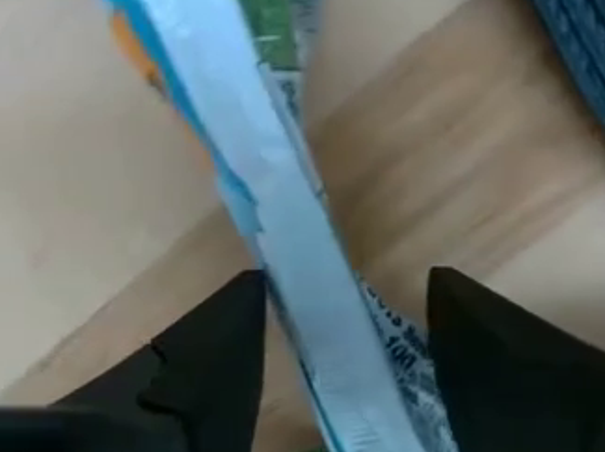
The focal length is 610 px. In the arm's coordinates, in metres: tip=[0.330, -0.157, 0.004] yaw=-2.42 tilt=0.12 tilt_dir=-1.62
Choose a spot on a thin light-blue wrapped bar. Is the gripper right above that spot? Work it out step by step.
Thin light-blue wrapped bar: pixel (274, 207)
Going straight down, the gripper lands at: (352, 298)
Gap right in the image ≈ -0.013 m
Gap up in the image ≈ 0.020 m
Image right, in the arm's axes = (cos(yaw), sin(yaw)) = (cos(-2.42), sin(-2.42)) = (-0.751, -0.661)
Image up, in the arm's axes = (-sin(yaw), cos(yaw)) = (0.661, -0.751)
Move = gap right * image right + gap up * image up = -0.013 * (-0.751, -0.661) + 0.020 * (0.661, -0.751) = (0.023, -0.006) m
Target = tip + move = (0.330, -0.157) + (0.023, -0.006) = (0.353, -0.163) m
Distance to move = sqrt(0.023^2 + (-0.006)^2) = 0.024 m
Lined up (within 0.02 m)? 0.024 >= 0.02, so no
